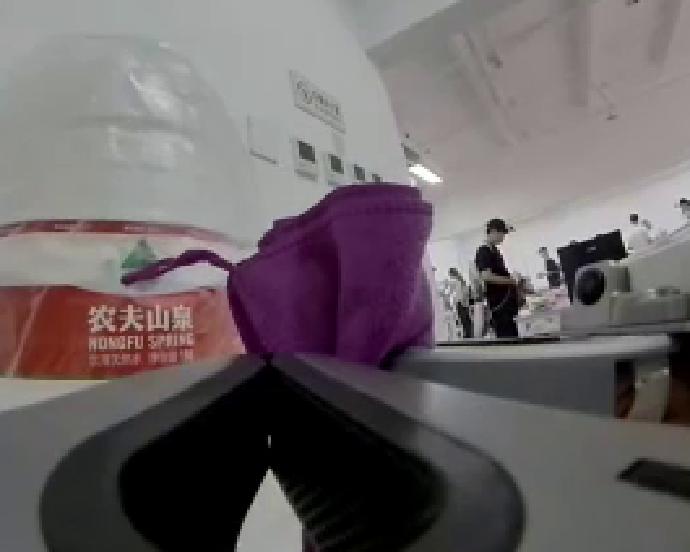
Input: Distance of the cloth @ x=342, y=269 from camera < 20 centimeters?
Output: yes
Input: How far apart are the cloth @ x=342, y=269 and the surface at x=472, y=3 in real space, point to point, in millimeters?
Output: approximately 1771 millimeters
